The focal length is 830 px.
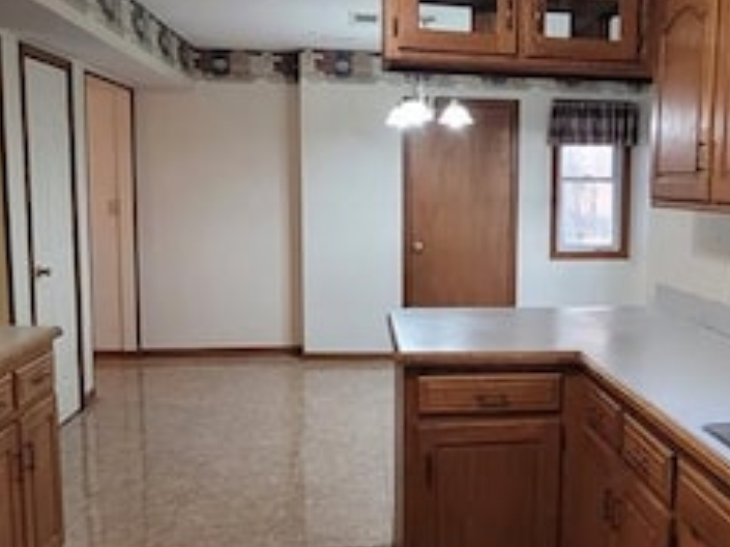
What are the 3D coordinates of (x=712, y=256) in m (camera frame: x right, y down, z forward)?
(1.23, -0.06, 2.77)

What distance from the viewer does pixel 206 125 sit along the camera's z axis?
20.6ft

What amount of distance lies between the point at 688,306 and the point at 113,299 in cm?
457

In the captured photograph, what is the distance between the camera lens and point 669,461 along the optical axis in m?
1.77

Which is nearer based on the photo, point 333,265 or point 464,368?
point 464,368

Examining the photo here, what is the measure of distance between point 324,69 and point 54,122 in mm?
2049

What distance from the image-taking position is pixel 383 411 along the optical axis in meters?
4.95

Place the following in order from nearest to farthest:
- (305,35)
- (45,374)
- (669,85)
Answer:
(669,85)
(45,374)
(305,35)

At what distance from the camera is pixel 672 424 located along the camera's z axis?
1.73 m

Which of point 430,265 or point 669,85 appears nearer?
point 669,85

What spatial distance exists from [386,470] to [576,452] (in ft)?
5.30

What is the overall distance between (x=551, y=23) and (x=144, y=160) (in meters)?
4.21

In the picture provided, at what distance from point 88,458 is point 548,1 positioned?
124 inches

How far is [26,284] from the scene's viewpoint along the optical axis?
4.27m

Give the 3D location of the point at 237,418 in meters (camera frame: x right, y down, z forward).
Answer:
(-0.69, 0.83, 4.95)

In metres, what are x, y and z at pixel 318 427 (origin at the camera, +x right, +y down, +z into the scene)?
(-0.23, 0.85, 4.70)

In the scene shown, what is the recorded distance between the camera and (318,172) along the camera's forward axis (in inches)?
238

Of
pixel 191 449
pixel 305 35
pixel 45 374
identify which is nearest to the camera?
pixel 45 374

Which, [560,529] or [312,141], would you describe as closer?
[560,529]

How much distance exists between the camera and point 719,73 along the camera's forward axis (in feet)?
6.92

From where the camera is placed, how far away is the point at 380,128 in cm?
603

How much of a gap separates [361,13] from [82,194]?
1.90 m

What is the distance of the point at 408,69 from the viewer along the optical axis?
267 cm
